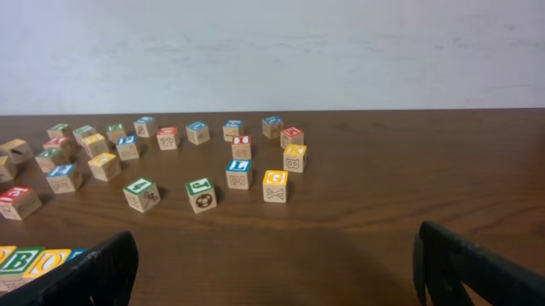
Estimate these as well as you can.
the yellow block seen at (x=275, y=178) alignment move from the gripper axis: Right by 0.006 m, down by 0.107 m.
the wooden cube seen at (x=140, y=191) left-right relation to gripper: Left.
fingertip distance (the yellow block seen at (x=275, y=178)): 0.261 m.
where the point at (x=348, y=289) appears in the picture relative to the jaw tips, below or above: Below.
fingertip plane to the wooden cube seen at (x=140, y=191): 0.220 m.
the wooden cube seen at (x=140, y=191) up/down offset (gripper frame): Down by 0.117 m.
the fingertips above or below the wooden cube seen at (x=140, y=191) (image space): Below.
